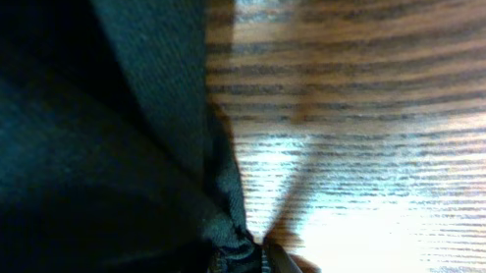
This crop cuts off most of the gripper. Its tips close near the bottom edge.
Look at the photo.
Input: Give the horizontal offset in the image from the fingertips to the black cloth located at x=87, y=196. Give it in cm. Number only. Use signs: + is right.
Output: -3.4
